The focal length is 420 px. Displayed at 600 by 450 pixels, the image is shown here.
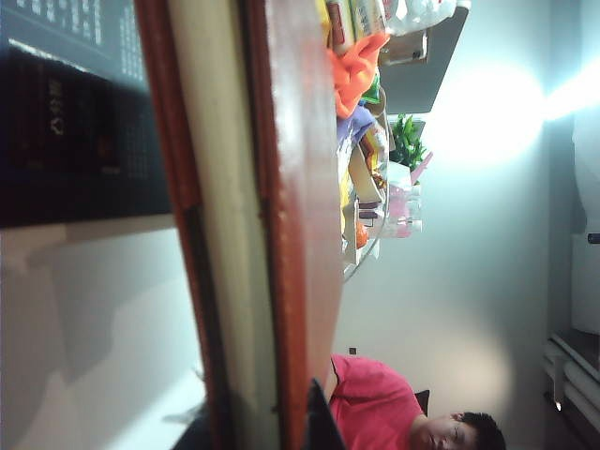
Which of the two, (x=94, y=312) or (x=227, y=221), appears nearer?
(x=227, y=221)

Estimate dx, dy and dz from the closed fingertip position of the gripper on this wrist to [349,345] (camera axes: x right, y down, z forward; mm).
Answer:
(485, 1346, 4841)

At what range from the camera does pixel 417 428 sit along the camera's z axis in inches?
59.54

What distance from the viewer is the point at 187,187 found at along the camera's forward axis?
62 mm

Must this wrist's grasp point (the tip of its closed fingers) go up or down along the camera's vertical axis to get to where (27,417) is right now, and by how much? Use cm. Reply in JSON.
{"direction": "down", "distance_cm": 3.8}

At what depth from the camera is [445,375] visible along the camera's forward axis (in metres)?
5.023

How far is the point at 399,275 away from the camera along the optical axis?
15.852 ft

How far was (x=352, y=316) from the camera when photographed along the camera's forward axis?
4.886 meters

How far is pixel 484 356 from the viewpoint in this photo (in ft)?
16.415

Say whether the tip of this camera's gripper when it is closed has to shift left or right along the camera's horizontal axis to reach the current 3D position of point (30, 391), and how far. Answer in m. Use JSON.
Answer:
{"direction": "left", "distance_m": 0.102}

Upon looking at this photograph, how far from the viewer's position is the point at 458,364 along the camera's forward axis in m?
5.007

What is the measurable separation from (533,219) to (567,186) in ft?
1.715

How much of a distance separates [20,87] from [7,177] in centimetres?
3.1

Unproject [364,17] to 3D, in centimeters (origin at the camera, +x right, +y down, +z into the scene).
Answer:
(10.3, -38.4, 78.6)

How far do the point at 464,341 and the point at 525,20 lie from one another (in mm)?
3579

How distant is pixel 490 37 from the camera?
451.6 centimetres

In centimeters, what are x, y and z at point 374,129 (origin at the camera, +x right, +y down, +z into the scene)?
(15.4, -22.4, 98.7)

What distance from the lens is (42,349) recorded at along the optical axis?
17.7cm

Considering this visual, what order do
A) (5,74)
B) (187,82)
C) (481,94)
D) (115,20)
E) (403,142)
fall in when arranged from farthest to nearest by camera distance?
(481,94) > (403,142) > (115,20) > (5,74) > (187,82)

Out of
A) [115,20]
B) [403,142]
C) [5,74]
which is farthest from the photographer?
[403,142]

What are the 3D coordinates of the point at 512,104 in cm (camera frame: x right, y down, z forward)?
(221.2, -132.0, 463.7)

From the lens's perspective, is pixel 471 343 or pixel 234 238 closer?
pixel 234 238

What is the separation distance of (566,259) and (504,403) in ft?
6.098

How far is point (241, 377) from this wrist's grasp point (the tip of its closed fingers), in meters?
0.028

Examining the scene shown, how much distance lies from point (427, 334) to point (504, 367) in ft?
3.362

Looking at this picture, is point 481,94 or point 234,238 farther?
point 481,94

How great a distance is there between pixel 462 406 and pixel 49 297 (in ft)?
18.677
